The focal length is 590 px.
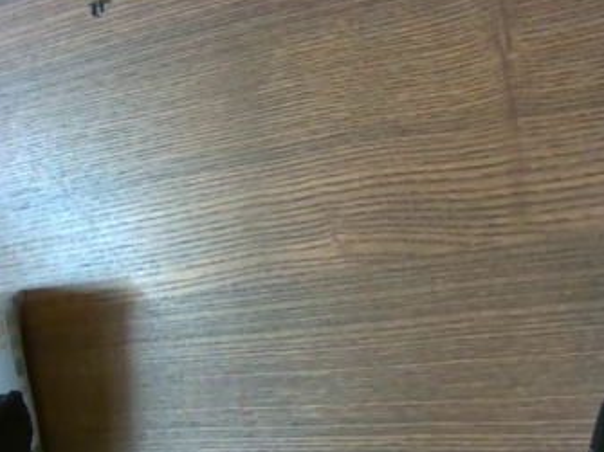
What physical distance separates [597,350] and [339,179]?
11.8 centimetres

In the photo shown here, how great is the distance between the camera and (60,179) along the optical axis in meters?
0.28

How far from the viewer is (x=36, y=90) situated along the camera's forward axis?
0.913 ft

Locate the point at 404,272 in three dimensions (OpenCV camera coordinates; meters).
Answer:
(0.041, 0.019, 0.235)

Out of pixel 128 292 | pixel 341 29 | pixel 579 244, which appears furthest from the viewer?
pixel 128 292

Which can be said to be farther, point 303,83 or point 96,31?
point 96,31

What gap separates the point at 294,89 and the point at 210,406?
0.14 metres

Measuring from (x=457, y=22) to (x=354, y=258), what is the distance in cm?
10.3

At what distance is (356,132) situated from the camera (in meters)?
0.24

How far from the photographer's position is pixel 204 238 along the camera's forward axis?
25.7 cm

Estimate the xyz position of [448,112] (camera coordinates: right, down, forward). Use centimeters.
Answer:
(5.8, -4.5, 23.0)

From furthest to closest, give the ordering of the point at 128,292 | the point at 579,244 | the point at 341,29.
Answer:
the point at 128,292, the point at 341,29, the point at 579,244

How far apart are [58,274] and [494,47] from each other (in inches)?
8.54

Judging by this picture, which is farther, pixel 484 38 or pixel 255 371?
pixel 255 371

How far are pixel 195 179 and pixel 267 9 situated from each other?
0.08 meters

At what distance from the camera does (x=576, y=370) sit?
0.22m

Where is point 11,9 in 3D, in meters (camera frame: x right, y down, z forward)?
(-0.141, -0.105, 0.281)

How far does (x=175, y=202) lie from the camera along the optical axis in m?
0.26

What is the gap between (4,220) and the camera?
0.931 ft

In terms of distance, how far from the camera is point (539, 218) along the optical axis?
22.1cm

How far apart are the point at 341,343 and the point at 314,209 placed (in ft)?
0.18

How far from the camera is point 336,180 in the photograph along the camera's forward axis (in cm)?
24.2

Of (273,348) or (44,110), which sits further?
(44,110)
